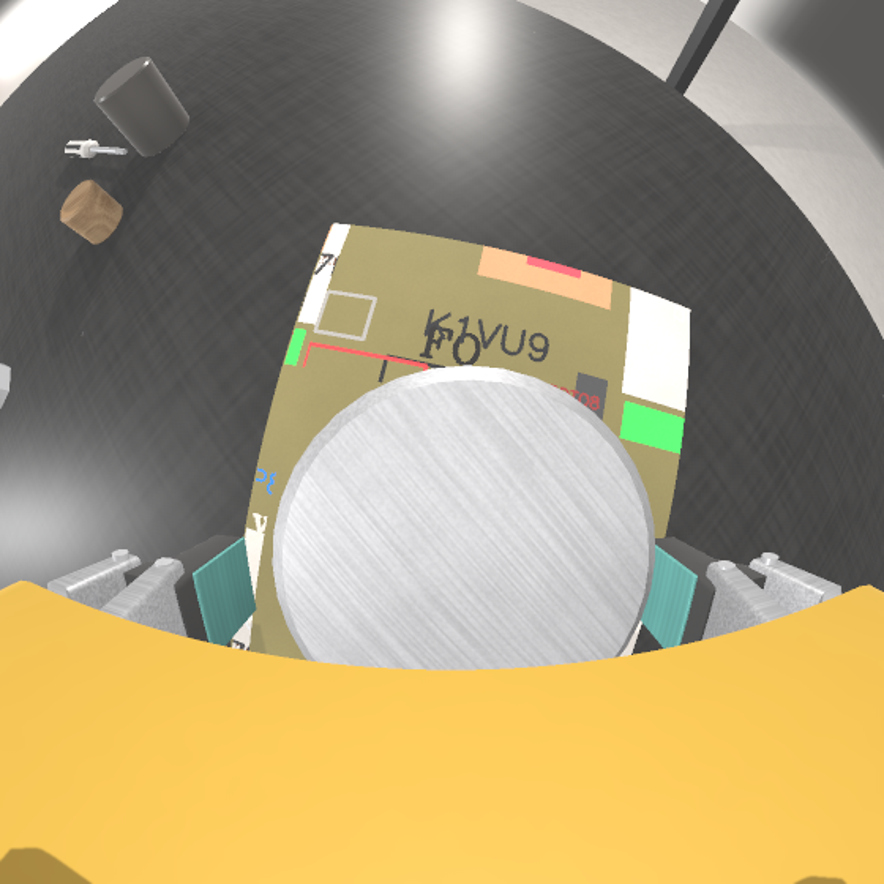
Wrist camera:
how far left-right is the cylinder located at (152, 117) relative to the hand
6.0 in left.
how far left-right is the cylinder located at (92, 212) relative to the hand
6.8 in left.
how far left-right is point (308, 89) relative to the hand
2.9 in left.
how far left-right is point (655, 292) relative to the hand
3.3 in right.
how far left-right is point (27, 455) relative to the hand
8.7 in left.
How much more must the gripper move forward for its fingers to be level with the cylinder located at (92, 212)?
Around 1.3 in.
